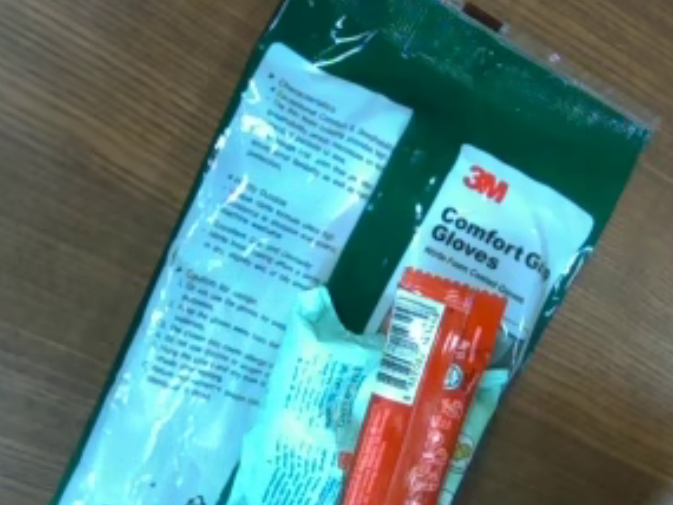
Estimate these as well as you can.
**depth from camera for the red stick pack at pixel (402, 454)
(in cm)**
Approximately 22.7 cm

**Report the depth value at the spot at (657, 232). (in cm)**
Approximately 29.2 cm

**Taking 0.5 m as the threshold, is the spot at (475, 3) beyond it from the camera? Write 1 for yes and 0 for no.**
0

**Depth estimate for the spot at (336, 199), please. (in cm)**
Approximately 25.2 cm

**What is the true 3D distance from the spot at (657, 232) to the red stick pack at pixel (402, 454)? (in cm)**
Approximately 14.2 cm

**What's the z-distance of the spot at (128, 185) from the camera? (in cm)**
Approximately 25.6 cm

